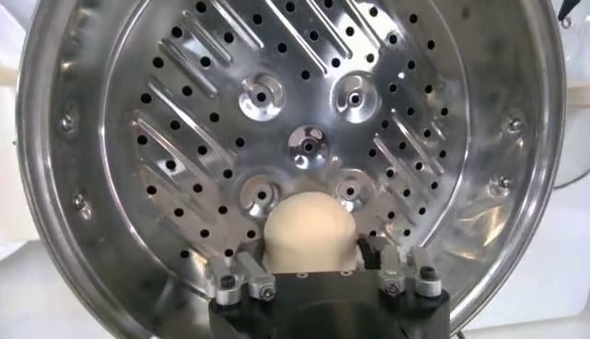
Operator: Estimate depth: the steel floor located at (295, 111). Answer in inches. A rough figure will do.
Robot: 9 inches
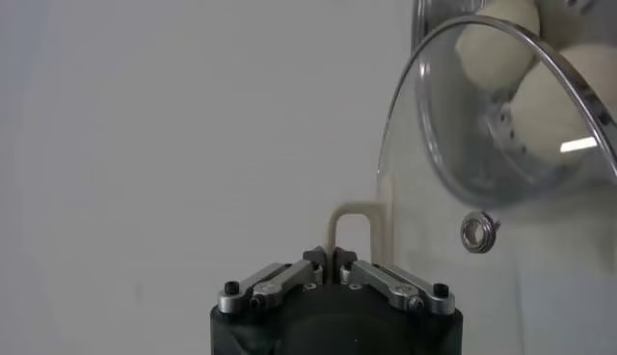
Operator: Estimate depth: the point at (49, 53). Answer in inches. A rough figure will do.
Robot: 21 inches
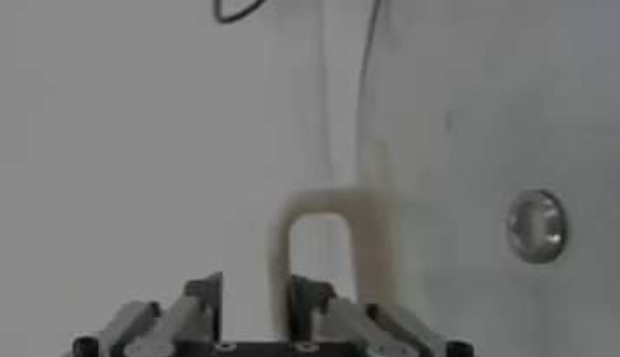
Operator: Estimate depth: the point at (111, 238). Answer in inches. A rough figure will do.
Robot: 21 inches
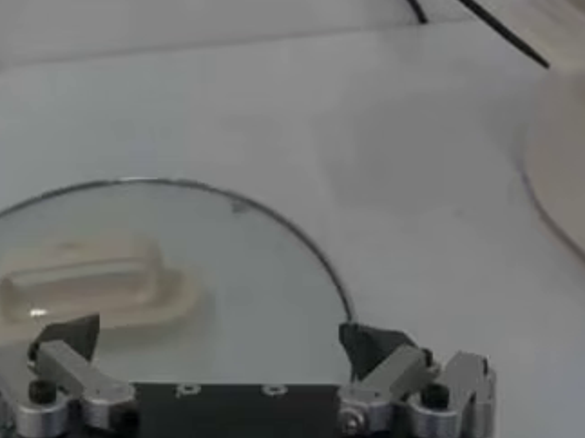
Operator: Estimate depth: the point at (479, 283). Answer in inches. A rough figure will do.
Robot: 14 inches
